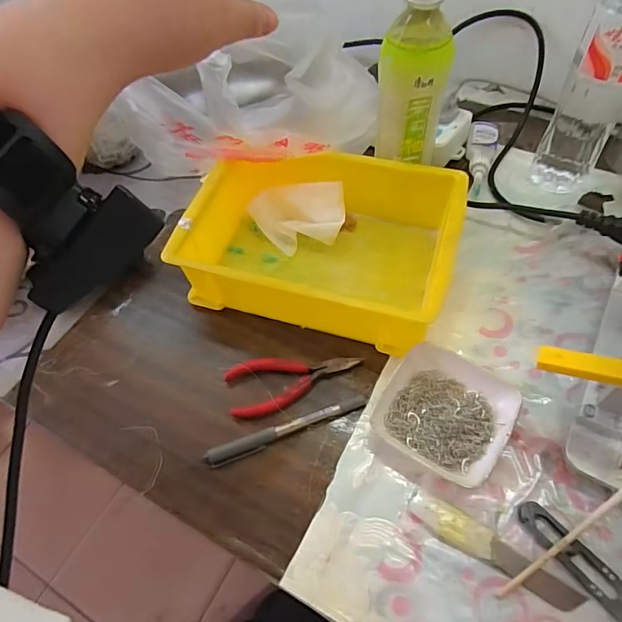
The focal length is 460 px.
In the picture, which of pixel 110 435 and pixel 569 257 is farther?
pixel 569 257

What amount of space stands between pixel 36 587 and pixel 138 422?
2.520 feet

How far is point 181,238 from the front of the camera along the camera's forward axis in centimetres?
41.6

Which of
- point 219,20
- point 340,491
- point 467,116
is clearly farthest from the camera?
point 467,116

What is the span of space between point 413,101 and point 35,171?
31.8 centimetres

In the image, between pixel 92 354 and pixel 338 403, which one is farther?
pixel 92 354

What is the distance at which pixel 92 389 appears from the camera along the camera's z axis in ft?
1.35

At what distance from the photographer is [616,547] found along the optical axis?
1.034 feet

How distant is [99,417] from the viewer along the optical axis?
39.1 centimetres

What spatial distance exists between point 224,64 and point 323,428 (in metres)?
0.29

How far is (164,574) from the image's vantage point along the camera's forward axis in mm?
982

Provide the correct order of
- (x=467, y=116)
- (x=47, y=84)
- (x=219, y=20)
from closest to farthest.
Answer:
(x=47, y=84), (x=219, y=20), (x=467, y=116)

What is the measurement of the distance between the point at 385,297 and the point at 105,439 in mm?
279

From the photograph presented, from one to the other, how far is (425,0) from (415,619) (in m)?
0.45

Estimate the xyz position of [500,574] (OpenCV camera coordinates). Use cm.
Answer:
(12.9, 17.9, 31.2)

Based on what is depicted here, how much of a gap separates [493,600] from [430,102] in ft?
1.28

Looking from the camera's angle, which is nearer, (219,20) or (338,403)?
(219,20)

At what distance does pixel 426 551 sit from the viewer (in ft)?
1.08

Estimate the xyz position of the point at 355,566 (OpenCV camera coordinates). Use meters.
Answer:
(0.032, 0.181, 0.327)

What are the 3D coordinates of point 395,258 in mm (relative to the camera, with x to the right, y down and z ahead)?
(88, -55, 478)

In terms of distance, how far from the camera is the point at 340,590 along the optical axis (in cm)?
32.0

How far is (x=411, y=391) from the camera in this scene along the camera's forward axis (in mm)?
379

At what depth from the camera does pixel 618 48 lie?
38.2cm
